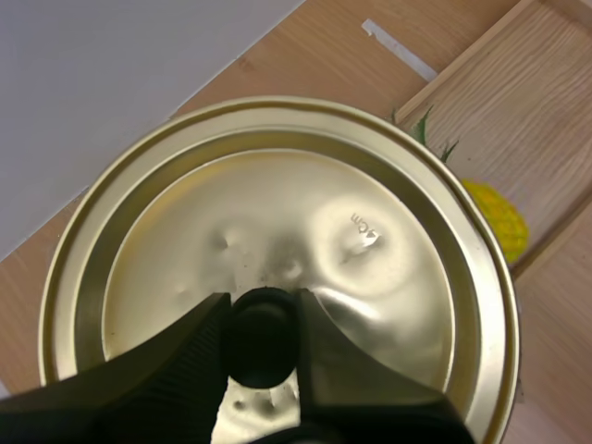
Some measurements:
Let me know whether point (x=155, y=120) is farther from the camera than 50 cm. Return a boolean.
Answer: False
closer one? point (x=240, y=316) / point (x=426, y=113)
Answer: Point (x=240, y=316)
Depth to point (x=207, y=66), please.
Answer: Approximately 32.7 cm
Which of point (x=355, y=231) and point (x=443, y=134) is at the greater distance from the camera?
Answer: Point (x=443, y=134)
